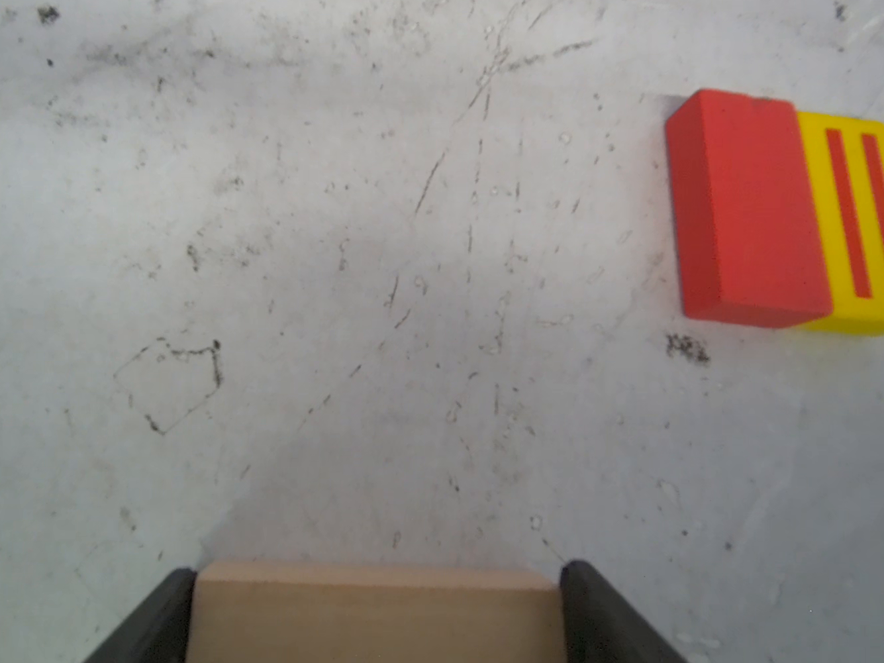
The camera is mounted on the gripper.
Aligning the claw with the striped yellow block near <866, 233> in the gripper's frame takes 133 millimeters right and 56 millimeters up.
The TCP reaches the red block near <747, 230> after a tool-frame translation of 98 millimeters right, 57 millimeters up and 52 millimeters forward.
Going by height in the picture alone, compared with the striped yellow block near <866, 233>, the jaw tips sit lower.
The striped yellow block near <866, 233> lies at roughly 120 millimeters from the camera.
